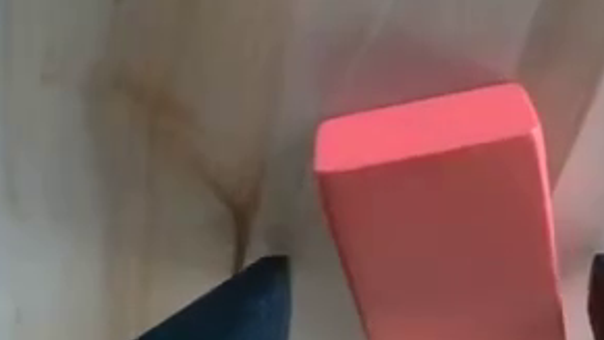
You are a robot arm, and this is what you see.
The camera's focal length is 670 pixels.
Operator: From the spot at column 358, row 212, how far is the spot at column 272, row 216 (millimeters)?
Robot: 22 millimeters
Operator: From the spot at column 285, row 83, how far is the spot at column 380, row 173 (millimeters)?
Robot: 20 millimeters
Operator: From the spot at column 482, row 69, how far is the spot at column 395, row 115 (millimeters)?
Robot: 14 millimeters
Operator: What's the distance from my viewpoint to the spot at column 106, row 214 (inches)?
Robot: 4 inches
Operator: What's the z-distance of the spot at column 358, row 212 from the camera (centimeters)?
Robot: 9 centimeters
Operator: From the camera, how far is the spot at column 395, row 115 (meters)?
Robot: 0.09 meters
